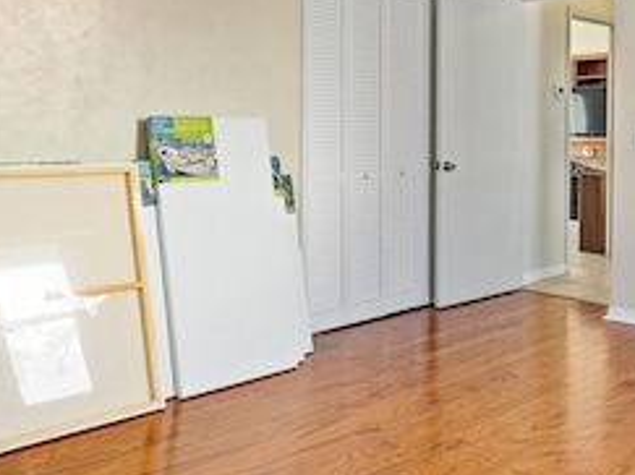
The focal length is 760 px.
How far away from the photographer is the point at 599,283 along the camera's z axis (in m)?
5.75

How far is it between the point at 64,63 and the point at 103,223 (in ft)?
2.40

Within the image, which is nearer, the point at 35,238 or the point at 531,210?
the point at 35,238

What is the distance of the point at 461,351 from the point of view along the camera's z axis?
4.20 metres

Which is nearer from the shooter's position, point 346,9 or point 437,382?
point 437,382

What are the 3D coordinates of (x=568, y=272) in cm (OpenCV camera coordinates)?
(206, 27, 613)

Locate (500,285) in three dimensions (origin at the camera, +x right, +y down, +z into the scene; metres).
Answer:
(1.33, 0.33, 5.45)

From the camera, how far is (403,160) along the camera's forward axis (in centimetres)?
488

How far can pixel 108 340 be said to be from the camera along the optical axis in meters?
3.45

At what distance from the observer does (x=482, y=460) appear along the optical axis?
2.89m

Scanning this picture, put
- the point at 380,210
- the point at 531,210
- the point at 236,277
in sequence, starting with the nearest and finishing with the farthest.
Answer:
the point at 236,277
the point at 380,210
the point at 531,210

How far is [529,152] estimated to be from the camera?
5.57 m

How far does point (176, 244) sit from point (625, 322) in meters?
2.77

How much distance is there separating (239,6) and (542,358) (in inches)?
96.4

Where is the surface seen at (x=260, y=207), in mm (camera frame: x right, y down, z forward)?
(-279, -173, 3985)

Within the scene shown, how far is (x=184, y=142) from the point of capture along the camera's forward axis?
3.79m

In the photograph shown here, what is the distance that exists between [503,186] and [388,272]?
3.75ft

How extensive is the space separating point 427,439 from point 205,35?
7.30ft

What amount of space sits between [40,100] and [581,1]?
180 inches

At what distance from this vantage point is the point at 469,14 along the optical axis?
4.94m

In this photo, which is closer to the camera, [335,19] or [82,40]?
[82,40]

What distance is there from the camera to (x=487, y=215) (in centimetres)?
530

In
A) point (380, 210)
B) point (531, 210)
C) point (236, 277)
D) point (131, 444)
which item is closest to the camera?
point (131, 444)
